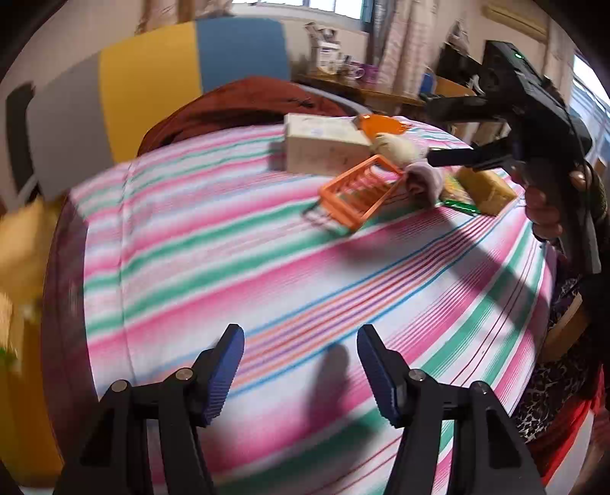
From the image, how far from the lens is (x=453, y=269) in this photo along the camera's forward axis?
0.618 feet

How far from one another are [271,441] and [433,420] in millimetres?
90

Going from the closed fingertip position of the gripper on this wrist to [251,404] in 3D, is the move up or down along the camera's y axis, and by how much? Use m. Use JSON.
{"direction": "down", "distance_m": 0.044}

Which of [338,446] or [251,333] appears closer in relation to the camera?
[338,446]

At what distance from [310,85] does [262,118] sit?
34.77 inches

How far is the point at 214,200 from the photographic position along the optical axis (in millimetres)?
222

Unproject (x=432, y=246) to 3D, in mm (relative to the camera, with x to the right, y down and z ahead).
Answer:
(131, -19, 206)

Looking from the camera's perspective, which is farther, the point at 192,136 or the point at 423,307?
the point at 192,136

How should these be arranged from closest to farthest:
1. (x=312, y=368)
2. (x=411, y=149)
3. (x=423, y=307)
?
1. (x=312, y=368)
2. (x=423, y=307)
3. (x=411, y=149)

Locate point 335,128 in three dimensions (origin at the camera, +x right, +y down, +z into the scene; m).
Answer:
(0.045, -0.176, 0.262)

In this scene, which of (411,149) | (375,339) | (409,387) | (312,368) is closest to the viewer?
(409,387)

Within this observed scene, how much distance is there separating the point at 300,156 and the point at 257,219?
103 millimetres

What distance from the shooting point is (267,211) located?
8.52 inches

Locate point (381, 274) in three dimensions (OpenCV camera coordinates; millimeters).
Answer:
(65, 7, 179)

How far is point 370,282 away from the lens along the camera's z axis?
0.173m

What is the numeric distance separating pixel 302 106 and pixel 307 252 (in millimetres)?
347

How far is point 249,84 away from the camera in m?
0.369

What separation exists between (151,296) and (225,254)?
0.223 ft

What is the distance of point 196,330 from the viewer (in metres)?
0.138

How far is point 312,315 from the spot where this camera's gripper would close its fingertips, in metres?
0.024

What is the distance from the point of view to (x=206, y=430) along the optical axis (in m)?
0.101

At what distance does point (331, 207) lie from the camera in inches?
8.23

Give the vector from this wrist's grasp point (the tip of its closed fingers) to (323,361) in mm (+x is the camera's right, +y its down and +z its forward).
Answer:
(14, 23, 3)

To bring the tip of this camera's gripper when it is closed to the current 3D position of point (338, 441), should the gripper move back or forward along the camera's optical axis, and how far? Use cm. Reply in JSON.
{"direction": "back", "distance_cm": 2.8}

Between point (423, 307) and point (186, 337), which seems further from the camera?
point (423, 307)

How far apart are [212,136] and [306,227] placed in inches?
10.97

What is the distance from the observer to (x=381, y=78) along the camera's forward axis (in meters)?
1.128
